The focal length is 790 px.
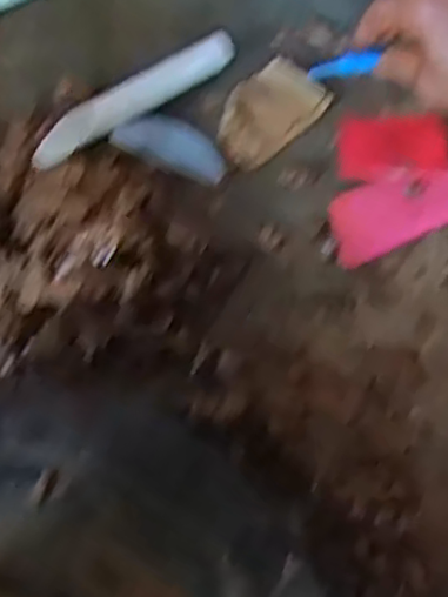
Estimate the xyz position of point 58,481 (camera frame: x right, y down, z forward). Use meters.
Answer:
(-0.078, 0.086, 0.375)

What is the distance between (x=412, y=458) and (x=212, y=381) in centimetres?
12.6

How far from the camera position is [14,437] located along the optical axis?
38.7cm

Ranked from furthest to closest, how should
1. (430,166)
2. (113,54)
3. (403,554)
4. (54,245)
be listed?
(113,54) > (430,166) > (54,245) > (403,554)

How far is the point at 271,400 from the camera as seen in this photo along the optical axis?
0.47 m

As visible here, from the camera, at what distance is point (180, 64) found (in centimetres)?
53.2

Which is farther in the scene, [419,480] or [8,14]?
[8,14]

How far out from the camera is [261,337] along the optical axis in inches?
19.02

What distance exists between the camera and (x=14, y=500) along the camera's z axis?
0.37 m

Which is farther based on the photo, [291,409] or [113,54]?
[113,54]

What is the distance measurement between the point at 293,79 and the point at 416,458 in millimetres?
266

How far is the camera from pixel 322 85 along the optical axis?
54.1 cm

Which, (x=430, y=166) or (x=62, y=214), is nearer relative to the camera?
(x=62, y=214)

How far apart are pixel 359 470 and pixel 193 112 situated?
27.0cm

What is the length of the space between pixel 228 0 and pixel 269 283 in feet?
0.82

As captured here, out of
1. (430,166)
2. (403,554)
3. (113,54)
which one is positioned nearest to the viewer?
(403,554)

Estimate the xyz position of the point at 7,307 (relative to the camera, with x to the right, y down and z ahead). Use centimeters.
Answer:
(-12.8, 0.5, 47.4)

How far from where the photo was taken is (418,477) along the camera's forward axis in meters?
0.46

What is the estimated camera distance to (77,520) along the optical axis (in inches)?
14.45

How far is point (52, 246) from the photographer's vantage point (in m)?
0.47

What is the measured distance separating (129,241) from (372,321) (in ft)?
0.52

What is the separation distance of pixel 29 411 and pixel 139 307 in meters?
0.10

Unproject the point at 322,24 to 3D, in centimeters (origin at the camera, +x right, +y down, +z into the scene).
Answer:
(7.1, -19.7, 56.0)
